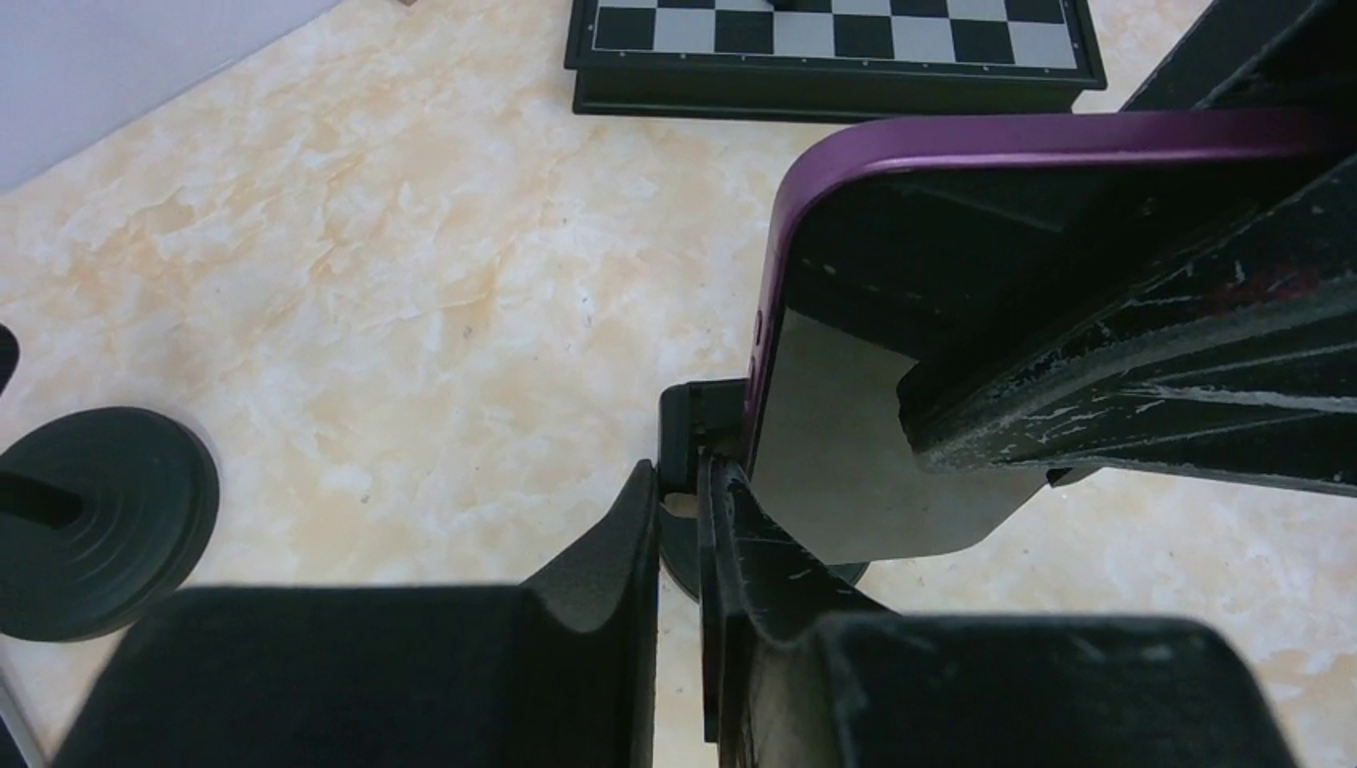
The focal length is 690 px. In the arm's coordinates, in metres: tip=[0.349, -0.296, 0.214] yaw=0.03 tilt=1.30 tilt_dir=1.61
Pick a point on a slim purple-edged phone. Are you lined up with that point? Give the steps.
Slim purple-edged phone: at (930, 207)
Where the gripper would land if it went straight down: (689, 473)
Gap right in the image ≈ 0.028 m
Gap up in the image ≈ 0.007 m
Image right, in the arm's axes = (cos(yaw), sin(yaw)) = (cos(0.03), sin(0.03)) = (1.000, 0.030)
Image up, in the arm's axes = (-sin(yaw), cos(yaw)) = (-0.030, 1.000)
Move = gap right * image right + gap up * image up = 0.028 * (1.000, 0.030) + 0.007 * (-0.030, 1.000) = (0.028, 0.008) m
Target = tip + move = (0.349, -0.296) + (0.028, 0.008) = (0.377, -0.288) m
Length of the move = sqrt(0.028^2 + 0.008^2) = 0.029 m
Lined up (within 0.02 m)? 0.029 >= 0.02, so no
